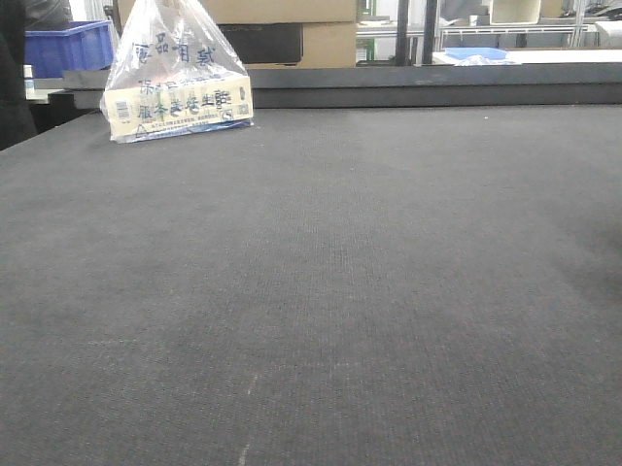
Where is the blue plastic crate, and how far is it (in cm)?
(84, 45), 176.0 cm
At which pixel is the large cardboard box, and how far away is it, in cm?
(328, 27), 97.6 cm
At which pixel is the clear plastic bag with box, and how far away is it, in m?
(170, 81), 0.779 m
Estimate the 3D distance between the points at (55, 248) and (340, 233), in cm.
25.6
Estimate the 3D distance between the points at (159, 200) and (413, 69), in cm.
63.7
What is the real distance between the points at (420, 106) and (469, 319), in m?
0.739
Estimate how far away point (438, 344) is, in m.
0.296
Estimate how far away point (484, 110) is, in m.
0.944
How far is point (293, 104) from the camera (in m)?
1.001
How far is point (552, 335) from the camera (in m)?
0.300
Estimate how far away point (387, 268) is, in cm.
38.4
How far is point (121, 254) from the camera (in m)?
0.411
